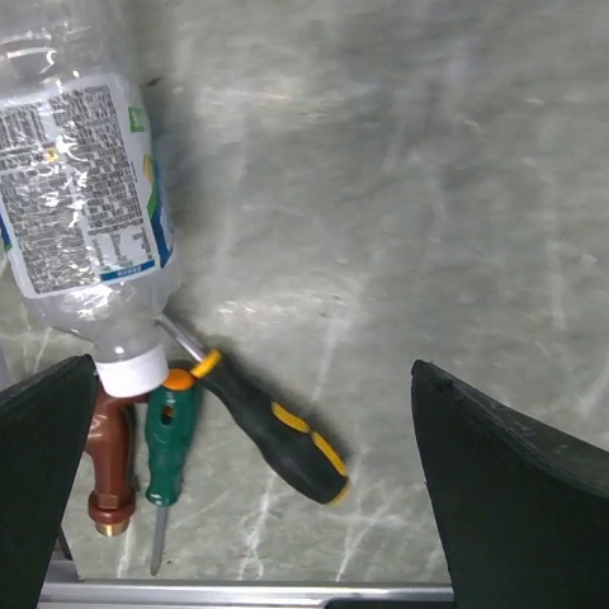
> Starting a slow upward pan at the bottom of the picture, which would a viewer see before the other: the bottle at (34, 53) or the small round cap at (131, 377)?
The small round cap
> Which would be the incorrect pick if the instruction was 'take the one on the left in this view', the bottle at (34, 53) or the small round cap at (131, 377)?
The small round cap
> If the small round cap at (131, 377) were moved across to the opposite side of the gripper, which way would it go in the image, right or left?
Right
> In image coordinates where y increases downward, which object has the bigger y value: the bottle at (34, 53) or the small round cap at (131, 377)?
The small round cap
> If I draw an arrow from the gripper to the bottle at (34, 53), does it point right or left?
Left
